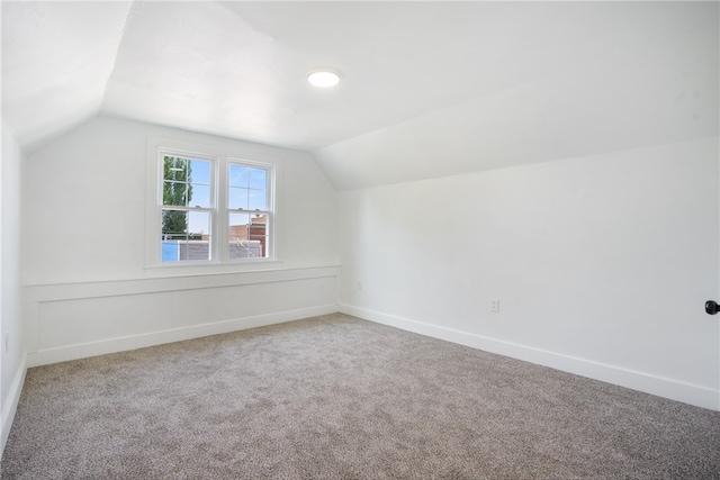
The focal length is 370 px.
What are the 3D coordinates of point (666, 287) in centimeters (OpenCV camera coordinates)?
(228, 35, 274)

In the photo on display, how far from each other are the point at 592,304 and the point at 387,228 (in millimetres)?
2462

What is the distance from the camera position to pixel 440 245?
13.9 ft

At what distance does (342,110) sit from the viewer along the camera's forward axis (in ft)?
11.0

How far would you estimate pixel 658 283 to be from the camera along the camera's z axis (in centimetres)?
277

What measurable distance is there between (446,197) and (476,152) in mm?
704

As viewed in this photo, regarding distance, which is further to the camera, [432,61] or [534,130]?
[534,130]

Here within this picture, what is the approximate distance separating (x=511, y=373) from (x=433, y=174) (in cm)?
223

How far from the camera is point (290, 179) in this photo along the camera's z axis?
500 cm

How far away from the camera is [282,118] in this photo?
11.8ft

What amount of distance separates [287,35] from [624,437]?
3.04m

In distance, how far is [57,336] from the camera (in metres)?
3.30

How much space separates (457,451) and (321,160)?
13.1 feet

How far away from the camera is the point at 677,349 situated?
2.68 m

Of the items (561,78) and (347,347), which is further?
(347,347)

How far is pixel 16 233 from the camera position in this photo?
8.79ft

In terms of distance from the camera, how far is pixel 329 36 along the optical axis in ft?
6.91

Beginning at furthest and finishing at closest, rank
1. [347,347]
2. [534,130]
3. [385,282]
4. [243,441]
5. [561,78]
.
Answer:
[385,282] > [347,347] > [534,130] > [561,78] > [243,441]

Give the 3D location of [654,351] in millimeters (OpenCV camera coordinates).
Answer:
(2225, 842, 2783)

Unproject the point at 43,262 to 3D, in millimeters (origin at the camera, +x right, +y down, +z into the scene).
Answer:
(-2799, 199, 3252)

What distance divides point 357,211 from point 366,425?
336 cm

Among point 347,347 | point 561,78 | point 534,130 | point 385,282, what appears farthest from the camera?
point 385,282
